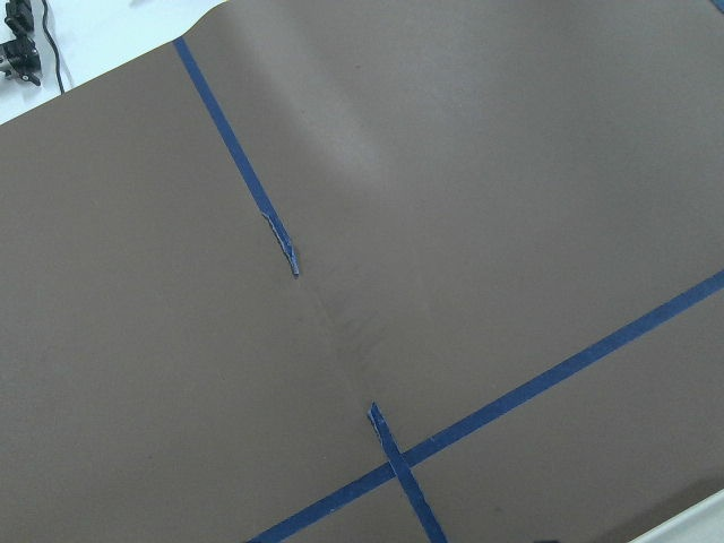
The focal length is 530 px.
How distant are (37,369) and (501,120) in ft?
1.278

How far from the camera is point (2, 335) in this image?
0.389 m

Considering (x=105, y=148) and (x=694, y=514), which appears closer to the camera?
(x=694, y=514)

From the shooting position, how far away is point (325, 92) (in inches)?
16.94

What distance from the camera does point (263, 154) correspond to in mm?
417

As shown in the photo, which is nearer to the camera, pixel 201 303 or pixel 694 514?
pixel 694 514

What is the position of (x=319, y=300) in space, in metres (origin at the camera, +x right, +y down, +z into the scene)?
(-0.030, 0.018, 0.373)

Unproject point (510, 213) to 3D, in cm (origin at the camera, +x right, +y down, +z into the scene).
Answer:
(10.7, -4.4, 38.0)

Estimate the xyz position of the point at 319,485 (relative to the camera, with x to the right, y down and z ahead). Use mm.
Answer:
(-27, 134, 333)

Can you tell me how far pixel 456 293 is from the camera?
36.5 cm

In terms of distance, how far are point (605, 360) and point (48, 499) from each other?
377 millimetres

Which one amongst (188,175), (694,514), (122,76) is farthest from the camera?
(122,76)

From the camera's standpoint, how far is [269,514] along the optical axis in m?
0.331

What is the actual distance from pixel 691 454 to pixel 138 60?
51.4 centimetres

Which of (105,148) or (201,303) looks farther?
(105,148)

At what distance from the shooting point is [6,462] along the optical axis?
0.358 m

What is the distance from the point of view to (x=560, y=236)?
14.58 inches

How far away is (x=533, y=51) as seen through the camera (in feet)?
1.388

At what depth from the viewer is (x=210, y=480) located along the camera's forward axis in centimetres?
34.1

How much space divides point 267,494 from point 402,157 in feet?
0.842

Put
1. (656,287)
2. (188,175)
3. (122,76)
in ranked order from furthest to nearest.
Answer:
(122,76), (188,175), (656,287)

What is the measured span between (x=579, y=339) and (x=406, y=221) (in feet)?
0.471

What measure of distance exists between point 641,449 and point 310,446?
0.205 m
